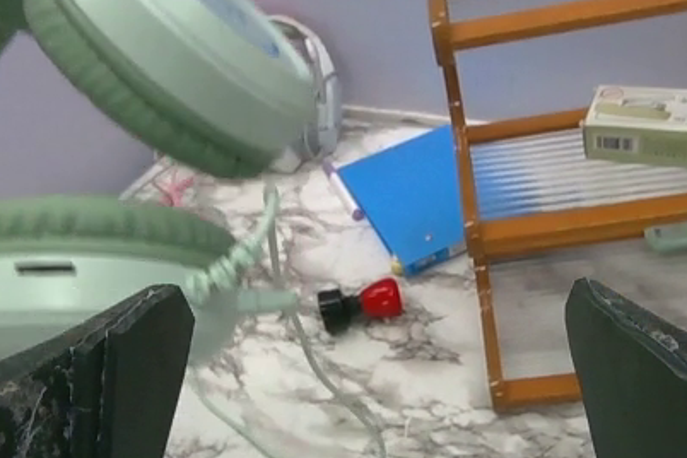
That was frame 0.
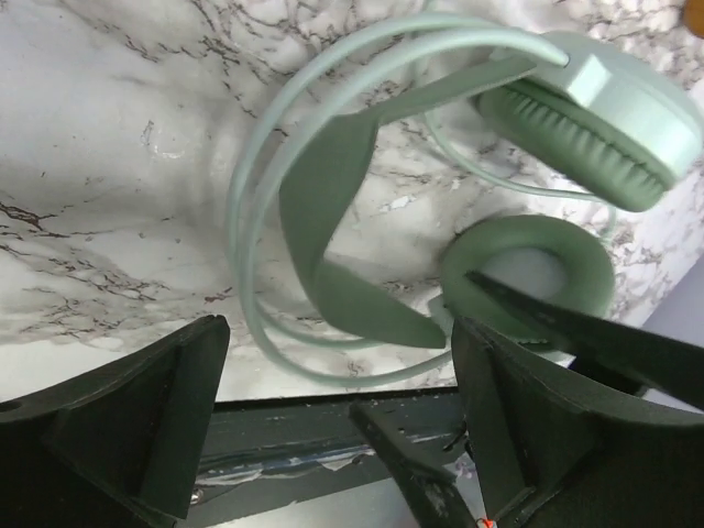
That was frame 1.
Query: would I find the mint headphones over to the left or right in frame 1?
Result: right
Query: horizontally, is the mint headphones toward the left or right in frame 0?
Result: left
